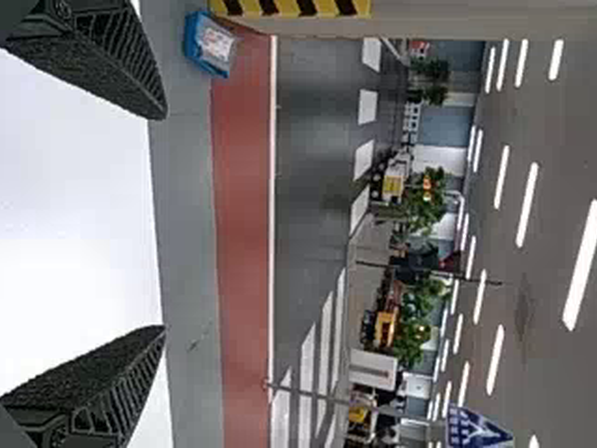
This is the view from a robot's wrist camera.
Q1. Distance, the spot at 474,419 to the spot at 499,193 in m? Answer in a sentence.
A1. distance from the spot at 474,419 to the spot at 499,193 is roughly 6.05 metres

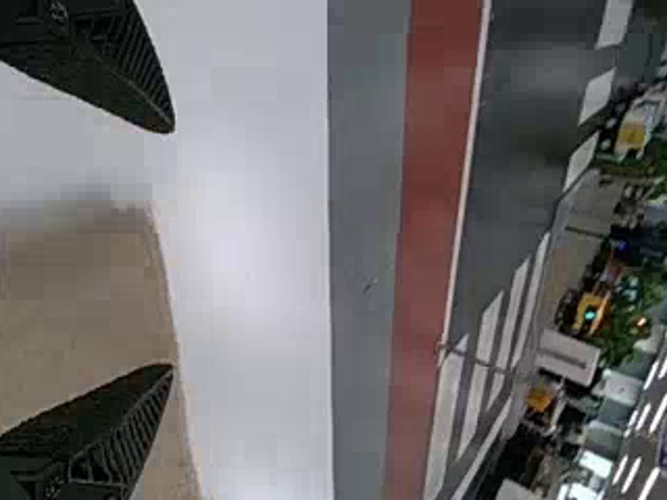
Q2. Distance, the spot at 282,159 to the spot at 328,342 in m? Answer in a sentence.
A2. distance from the spot at 282,159 to the spot at 328,342 is roughly 0.27 metres

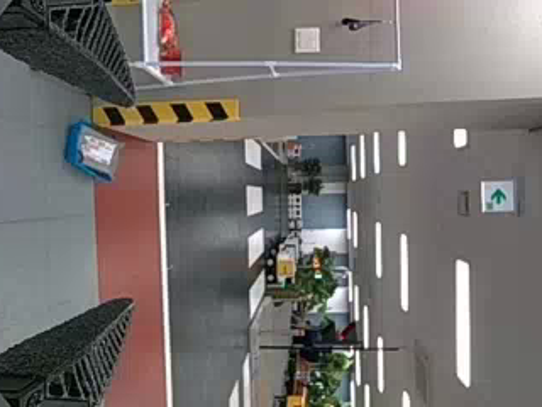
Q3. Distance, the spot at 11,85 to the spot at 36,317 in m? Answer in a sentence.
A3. distance from the spot at 11,85 to the spot at 36,317 is roughly 0.96 metres

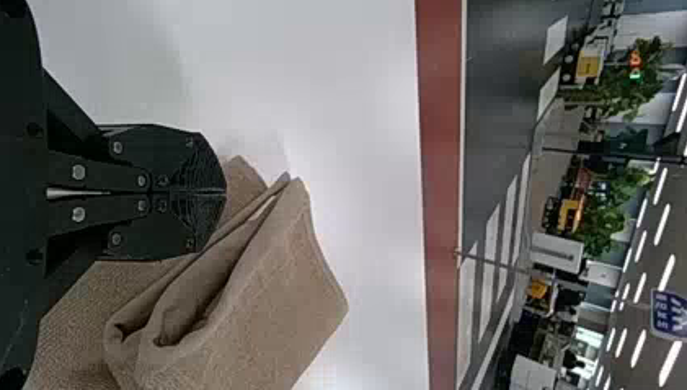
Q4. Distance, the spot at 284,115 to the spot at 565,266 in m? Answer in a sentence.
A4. distance from the spot at 284,115 to the spot at 565,266 is roughly 7.89 metres

